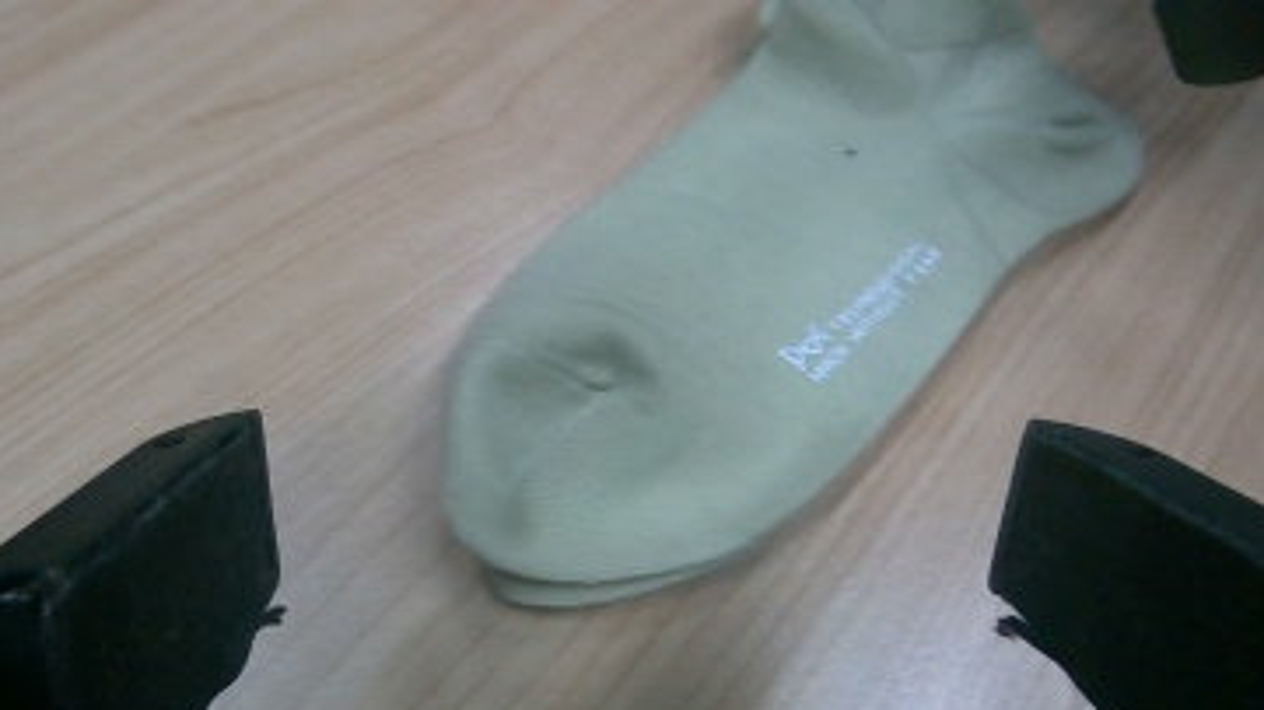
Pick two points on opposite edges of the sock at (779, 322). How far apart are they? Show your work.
Real size ≈ 7.7 cm
Opposite edges: (632, 173), (881, 425)
Size in the image = √((881 − 632)² + (425 − 173)²) = 354 px
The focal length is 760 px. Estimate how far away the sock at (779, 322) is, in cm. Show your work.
Distance = focal length × real size / size in the image = 760 × 7.7 / 354 = 16.5 cm
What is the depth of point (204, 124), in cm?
17.5
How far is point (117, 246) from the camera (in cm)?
15.8
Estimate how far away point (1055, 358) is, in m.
0.163
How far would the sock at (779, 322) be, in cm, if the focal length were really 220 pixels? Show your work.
Distance = focal length × real size / size in the image = 220 × 7.7 / 354 = 4.8 cm
